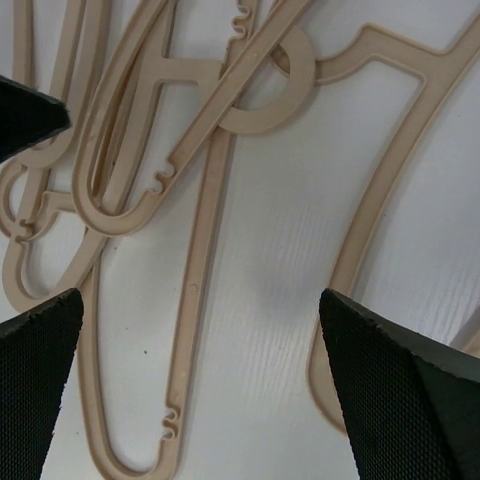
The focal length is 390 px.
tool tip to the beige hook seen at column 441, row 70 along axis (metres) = 0.143
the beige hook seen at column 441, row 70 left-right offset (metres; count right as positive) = 0.141
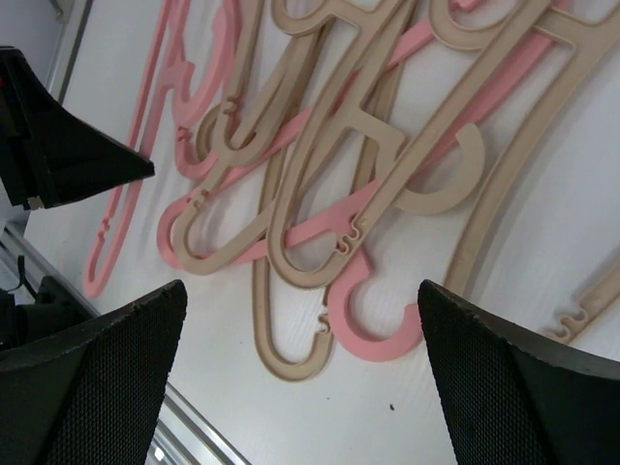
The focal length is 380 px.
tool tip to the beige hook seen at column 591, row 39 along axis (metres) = 0.165
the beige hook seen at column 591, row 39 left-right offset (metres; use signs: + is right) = 0.181
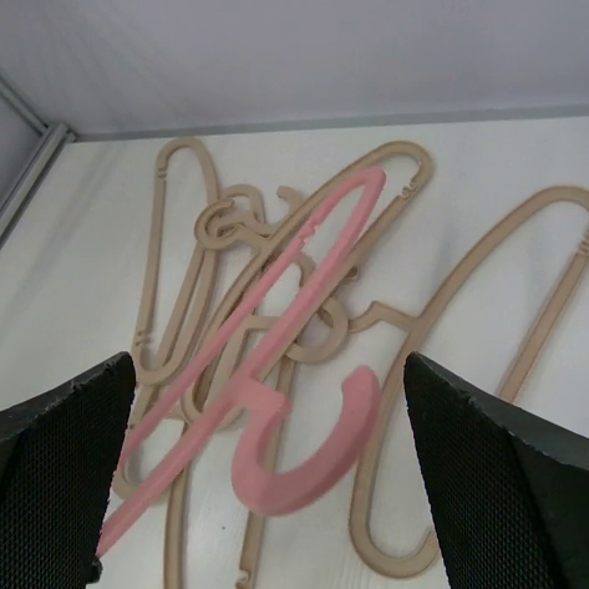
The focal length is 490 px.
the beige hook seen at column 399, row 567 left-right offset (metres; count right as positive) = 0.101
